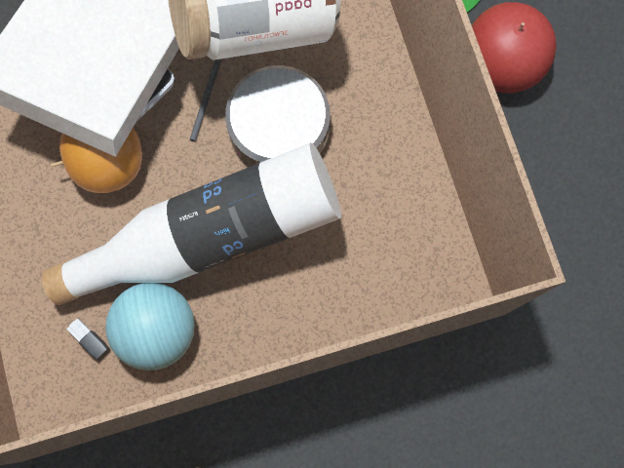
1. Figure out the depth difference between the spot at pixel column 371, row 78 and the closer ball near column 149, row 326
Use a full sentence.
With the ball near column 149, row 326 set to zero depth, the spot at pixel column 371, row 78 sits at 4.4 inches.
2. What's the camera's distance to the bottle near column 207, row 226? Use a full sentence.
The z-distance from the camera to the bottle near column 207, row 226 is 24.1 inches.
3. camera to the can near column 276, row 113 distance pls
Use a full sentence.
The distance from the camera to the can near column 276, row 113 is 27.0 inches.
